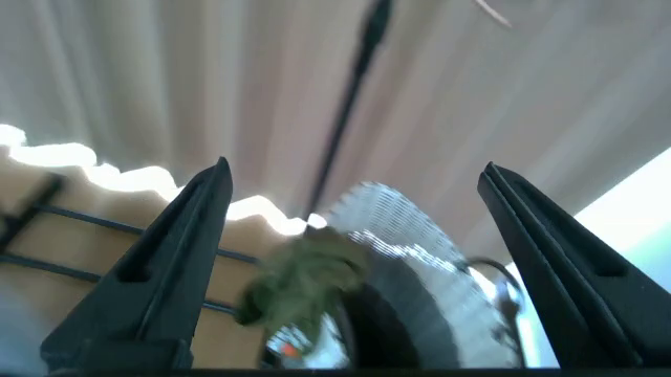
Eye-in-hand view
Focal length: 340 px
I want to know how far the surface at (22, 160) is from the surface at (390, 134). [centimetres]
approximately 111 centimetres
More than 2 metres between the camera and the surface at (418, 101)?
no
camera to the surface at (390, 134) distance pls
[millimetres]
approximately 867 millimetres
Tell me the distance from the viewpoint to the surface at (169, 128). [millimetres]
approximately 911 millimetres
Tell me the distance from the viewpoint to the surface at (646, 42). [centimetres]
approximately 64 centimetres
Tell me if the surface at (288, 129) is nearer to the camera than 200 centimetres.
yes
